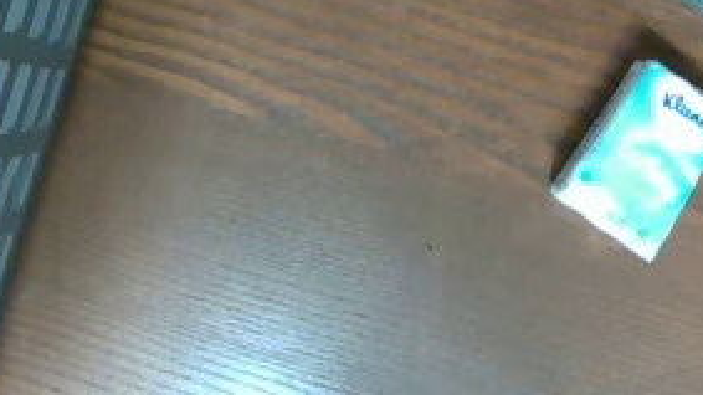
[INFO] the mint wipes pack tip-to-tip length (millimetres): 72
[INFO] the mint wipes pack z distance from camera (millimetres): 348
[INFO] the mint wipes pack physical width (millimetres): 49
